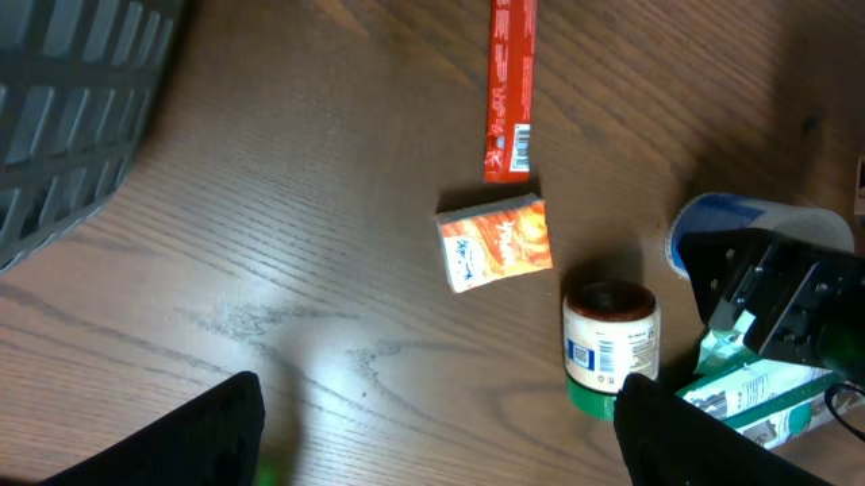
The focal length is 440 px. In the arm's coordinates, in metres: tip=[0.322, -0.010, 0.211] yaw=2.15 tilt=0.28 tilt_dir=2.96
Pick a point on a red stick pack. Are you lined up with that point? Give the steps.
Red stick pack: at (506, 159)
Where the gripper would land: (373, 212)
Offset right in the image ≈ 0.091 m
Offset up in the image ≈ 0.037 m
Image right, in the arm's axes = (cos(yaw), sin(yaw)) = (cos(2.15), sin(2.15)) = (-0.547, 0.837)
Image up, in the arm's axes = (-sin(yaw), cos(yaw)) = (-0.837, -0.547)
Move = offset right × image right + offset up × image up = 0.091 × (-0.547, 0.837) + 0.037 × (-0.837, -0.547) = (-0.081, 0.056) m
New position = tip + move = (0.322, -0.010) + (-0.081, 0.056) = (0.241, 0.046) m
Distance to move = √((-0.081)² + 0.056²) = 0.098 m
Lined up (within 0.02 m)? 0.098 ≥ 0.02, so no
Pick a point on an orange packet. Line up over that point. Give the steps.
Orange packet: at (493, 235)
Where the gripper would land: (373, 212)
Offset right in the image ≈ 0.077 m
Offset up in the image ≈ -0.011 m
Image right, in the arm's axes = (cos(yaw), sin(yaw)) = (cos(2.15), sin(2.15)) = (-0.547, 0.837)
Image up, in the arm's axes = (-sin(yaw), cos(yaw)) = (-0.837, -0.547)
Move = offset right × image right + offset up × image up = 0.077 × (-0.547, 0.837) + (-0.011) × (-0.837, -0.547) = (-0.033, 0.070) m
New position = tip + move = (0.322, -0.010) + (-0.033, 0.070) = (0.289, 0.060) m
Distance to move = √((-0.033)² + 0.070²) = 0.077 m
Already lined up (within 0.02 m)? 0.077 ≥ 0.02, so no
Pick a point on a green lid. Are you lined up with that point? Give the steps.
Green lid: at (596, 402)
Where the gripper would land: (373, 212)
Offset right in the image ≈ 0.155 m
Offset up in the image ≈ -0.135 m
Image right, in the arm's axes = (cos(yaw), sin(yaw)) = (cos(2.15), sin(2.15)) = (-0.547, 0.837)
Image up, in the arm's axes = (-sin(yaw), cos(yaw)) = (-0.837, -0.547)
Move = offset right × image right + offset up × image up = 0.155 × (-0.547, 0.837) + (-0.135) × (-0.837, -0.547) = (0.028, 0.204) m
New position = tip + move = (0.322, -0.010) + (0.028, 0.204) = (0.350, 0.194) m
Distance to move = √(0.028² + 0.204²) = 0.206 m
Lined up (within 0.02 m)? 0.206 ≥ 0.02, so no
